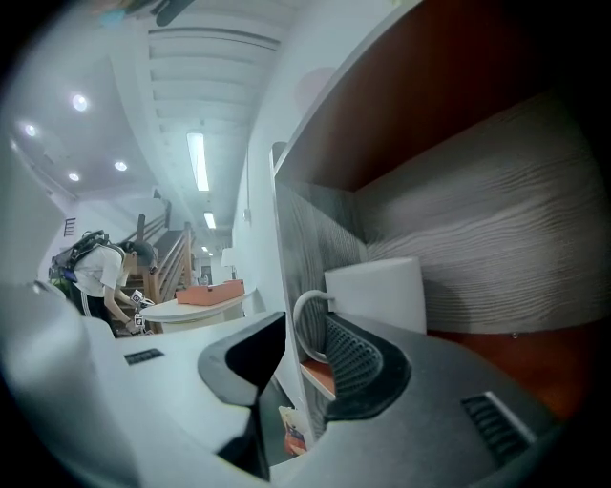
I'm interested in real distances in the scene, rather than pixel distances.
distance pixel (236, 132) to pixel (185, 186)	185.3 cm.
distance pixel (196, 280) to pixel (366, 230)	474.8 cm.
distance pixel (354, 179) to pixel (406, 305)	16.2 cm.
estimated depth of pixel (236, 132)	163.4 cm.
